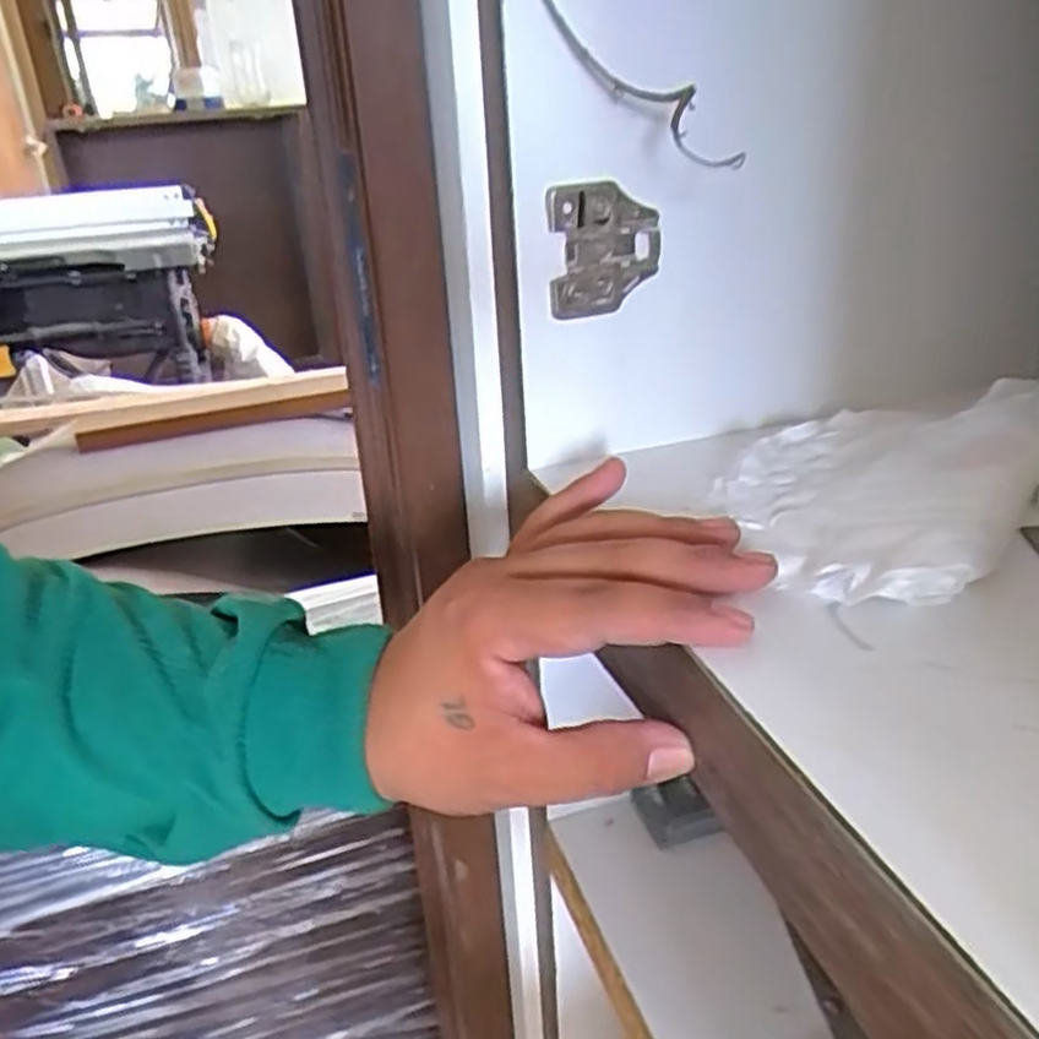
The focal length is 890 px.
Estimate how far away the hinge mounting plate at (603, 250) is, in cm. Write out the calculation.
Edge pixels: (603, 180), (603, 315)
True size ≈ 5.8 cm
Size in pixels = 315 − 180 = 135 px
Depth = focal length × true size ÷ size in pixels = 890 × 5.8 ÷ 135 = 38.2 cm
